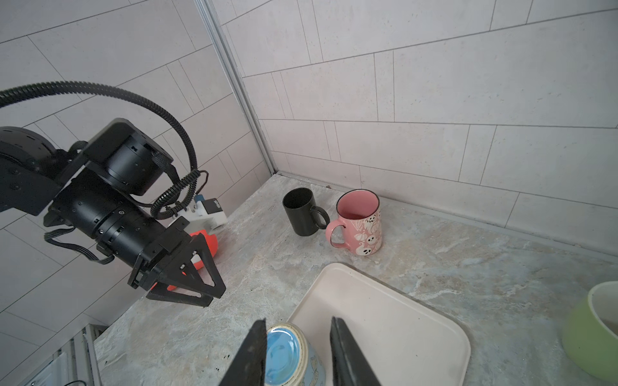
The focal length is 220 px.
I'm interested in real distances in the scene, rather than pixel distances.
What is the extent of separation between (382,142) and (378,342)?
0.396 m

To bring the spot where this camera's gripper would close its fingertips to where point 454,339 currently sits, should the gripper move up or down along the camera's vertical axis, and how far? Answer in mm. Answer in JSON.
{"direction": "down", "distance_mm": 151}

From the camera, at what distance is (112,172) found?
20.7cm

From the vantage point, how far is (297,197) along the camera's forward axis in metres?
0.596

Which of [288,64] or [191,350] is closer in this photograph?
[191,350]

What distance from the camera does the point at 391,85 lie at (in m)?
0.430

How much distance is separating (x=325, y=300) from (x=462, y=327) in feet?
0.776

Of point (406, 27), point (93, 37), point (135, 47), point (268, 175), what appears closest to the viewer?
point (406, 27)

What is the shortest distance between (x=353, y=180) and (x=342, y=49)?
0.323 meters

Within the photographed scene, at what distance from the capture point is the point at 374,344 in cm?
37.5

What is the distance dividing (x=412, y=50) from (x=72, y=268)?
0.894 m

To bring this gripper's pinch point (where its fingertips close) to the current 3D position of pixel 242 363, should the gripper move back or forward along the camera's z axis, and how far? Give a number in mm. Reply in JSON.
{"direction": "back", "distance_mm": 26}

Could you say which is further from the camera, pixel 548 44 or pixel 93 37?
pixel 93 37

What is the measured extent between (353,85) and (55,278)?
2.748ft

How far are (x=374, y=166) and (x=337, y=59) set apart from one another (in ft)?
0.834

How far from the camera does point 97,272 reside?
1.934 feet

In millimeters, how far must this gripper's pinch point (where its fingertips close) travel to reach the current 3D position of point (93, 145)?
236

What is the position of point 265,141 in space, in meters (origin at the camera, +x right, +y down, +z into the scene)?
(-0.135, -0.232, 0.855)

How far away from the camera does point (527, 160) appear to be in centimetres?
37.3

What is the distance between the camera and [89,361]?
51.9 cm

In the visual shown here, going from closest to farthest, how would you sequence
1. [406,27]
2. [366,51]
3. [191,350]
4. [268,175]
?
[406,27] < [366,51] < [191,350] < [268,175]

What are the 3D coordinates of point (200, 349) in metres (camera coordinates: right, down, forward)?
(-0.212, 0.289, 0.461)

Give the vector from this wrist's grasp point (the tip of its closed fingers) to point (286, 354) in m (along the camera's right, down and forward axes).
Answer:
(-0.018, 0.142, 0.203)

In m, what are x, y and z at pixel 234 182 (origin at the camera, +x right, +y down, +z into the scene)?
(-0.250, -0.078, 0.831)

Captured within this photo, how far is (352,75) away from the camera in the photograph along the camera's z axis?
1.534 feet

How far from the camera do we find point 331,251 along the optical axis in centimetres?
53.9

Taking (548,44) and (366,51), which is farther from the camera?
(366,51)
